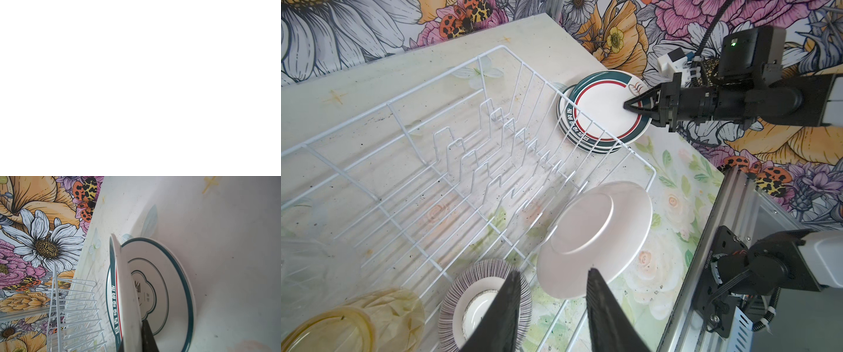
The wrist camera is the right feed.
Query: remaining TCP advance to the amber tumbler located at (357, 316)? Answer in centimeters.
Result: Approximately 3.2 centimeters
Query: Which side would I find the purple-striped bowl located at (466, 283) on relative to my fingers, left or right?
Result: Left
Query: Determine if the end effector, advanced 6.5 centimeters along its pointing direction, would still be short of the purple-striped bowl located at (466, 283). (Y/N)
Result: Y
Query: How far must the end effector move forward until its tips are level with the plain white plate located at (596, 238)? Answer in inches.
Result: Approximately 4.1 inches
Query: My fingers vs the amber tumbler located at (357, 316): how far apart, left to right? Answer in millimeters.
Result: 157 millimeters to the left
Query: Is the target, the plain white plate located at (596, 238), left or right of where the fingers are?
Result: Right
